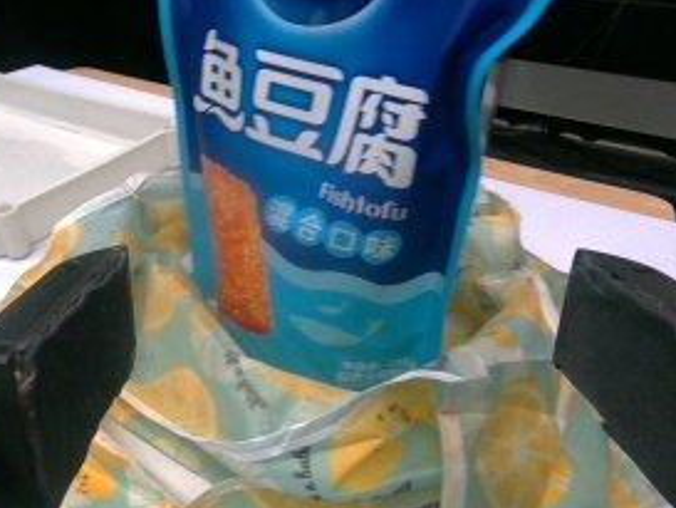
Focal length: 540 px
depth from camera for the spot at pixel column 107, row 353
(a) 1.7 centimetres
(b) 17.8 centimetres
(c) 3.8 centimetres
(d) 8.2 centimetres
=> (d) 8.2 centimetres
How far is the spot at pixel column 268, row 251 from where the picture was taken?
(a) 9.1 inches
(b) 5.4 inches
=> (a) 9.1 inches
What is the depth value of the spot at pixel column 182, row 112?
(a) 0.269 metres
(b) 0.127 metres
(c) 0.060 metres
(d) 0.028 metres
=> (a) 0.269 metres
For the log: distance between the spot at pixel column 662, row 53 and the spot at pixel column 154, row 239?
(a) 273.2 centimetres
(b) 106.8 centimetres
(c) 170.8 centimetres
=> (c) 170.8 centimetres
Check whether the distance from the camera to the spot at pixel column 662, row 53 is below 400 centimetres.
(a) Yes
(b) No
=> (a) Yes
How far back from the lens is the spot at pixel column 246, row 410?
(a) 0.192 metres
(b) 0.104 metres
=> (a) 0.192 metres
